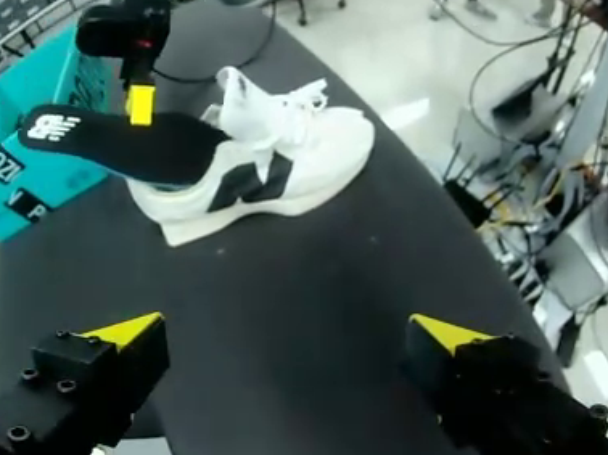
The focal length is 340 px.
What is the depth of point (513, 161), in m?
0.95
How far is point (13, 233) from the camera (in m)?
0.46
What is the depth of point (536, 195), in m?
0.94
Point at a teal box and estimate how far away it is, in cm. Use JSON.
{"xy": [4, 185], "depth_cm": 39.0}
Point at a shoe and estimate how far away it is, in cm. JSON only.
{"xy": [293, 150], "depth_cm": 36.3}
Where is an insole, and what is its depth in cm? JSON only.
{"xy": [168, 153], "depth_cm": 32.8}
